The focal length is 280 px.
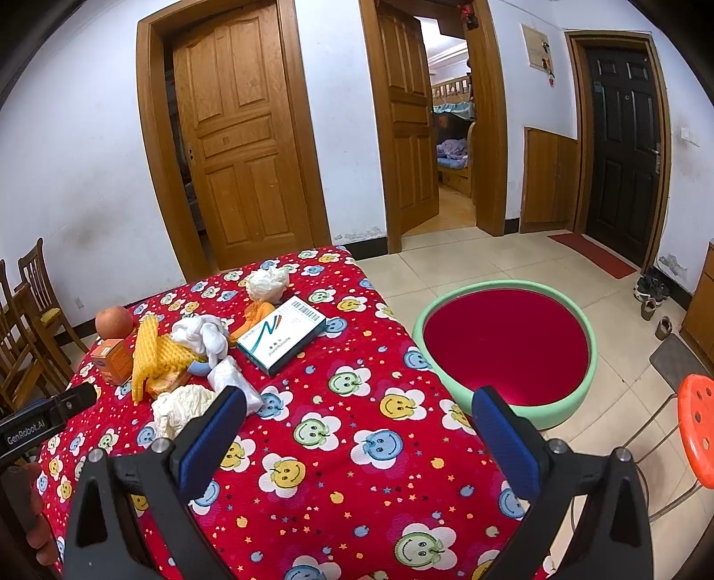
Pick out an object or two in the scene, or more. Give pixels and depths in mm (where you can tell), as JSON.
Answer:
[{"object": "tissue", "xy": [179, 406], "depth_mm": 178}, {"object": "orange stool", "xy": [696, 428]}]

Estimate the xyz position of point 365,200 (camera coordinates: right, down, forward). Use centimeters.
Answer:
(4.4, -65.2, 153.2)

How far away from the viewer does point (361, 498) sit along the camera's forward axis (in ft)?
0.51

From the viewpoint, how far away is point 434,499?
0.14 m

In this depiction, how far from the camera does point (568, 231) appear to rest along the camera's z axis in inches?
75.32

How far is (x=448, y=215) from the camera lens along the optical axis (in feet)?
7.67

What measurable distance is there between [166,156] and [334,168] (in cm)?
103.7

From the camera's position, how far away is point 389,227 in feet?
5.46

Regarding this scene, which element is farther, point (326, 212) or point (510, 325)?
point (326, 212)

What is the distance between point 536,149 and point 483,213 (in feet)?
2.38

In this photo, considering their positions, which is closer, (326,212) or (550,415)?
(550,415)

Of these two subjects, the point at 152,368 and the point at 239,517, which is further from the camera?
the point at 152,368

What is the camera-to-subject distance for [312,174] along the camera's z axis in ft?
4.52

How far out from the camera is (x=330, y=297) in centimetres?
36.6

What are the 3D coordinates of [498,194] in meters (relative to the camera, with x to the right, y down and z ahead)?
(1.042, -0.861, 1.703)

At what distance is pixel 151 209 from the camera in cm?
119.9

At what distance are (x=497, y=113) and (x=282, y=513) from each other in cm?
214.0

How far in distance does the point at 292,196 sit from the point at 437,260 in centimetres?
100.2
